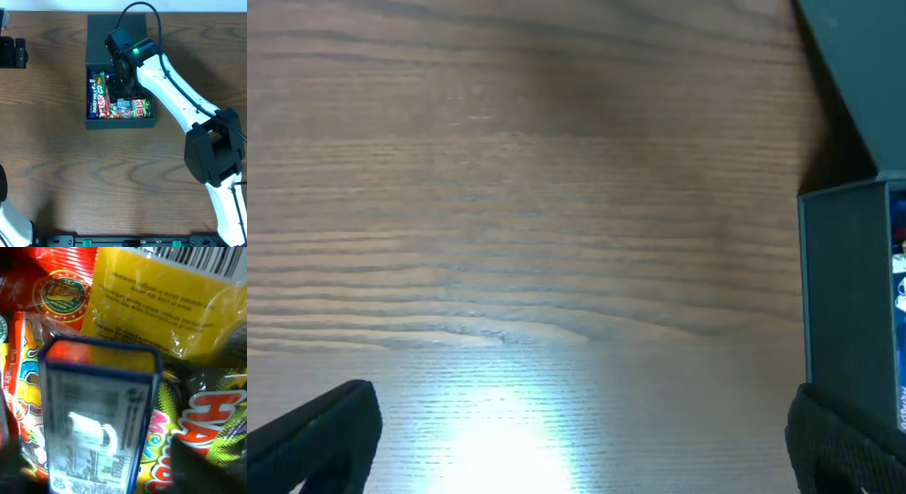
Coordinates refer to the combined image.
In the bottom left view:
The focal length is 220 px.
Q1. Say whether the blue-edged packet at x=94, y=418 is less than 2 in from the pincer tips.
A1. Yes.

